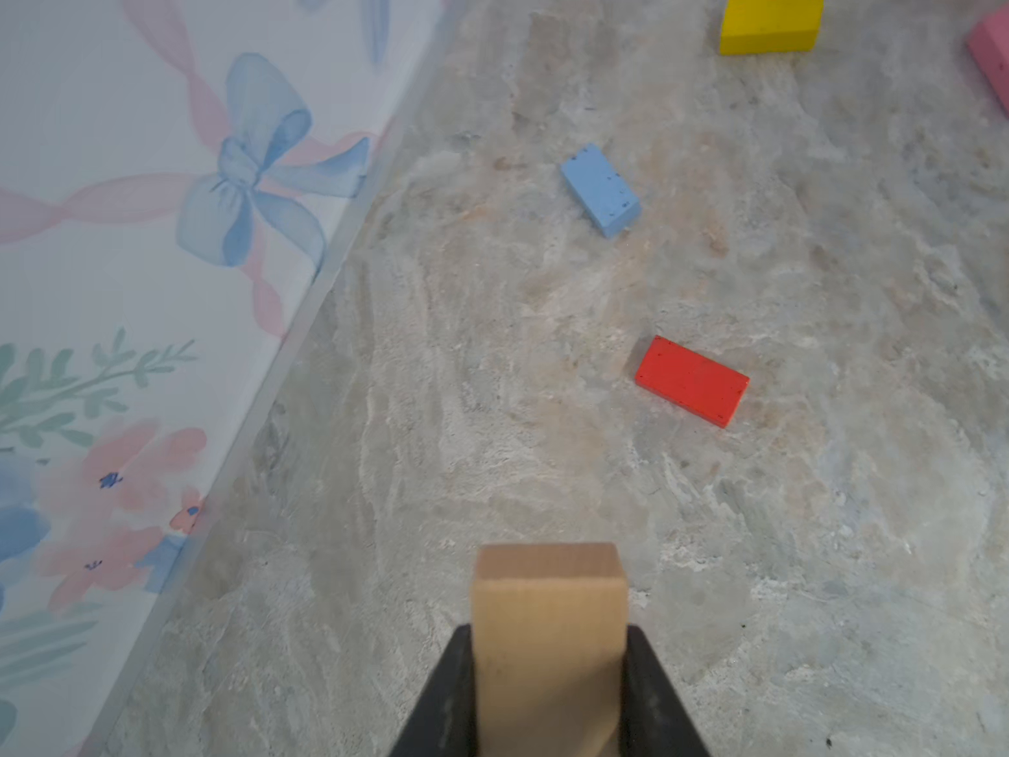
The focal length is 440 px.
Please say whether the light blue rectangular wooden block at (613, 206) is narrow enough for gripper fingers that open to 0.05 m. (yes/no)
Yes.

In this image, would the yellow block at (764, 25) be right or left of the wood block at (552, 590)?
right

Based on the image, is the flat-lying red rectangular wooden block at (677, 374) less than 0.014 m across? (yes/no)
No.

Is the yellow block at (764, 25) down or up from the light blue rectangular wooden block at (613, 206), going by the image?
up

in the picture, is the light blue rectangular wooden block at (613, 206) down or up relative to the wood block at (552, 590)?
up

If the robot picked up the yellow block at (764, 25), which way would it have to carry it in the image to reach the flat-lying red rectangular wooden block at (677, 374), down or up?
down

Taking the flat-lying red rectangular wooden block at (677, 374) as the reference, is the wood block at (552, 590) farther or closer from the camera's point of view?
closer

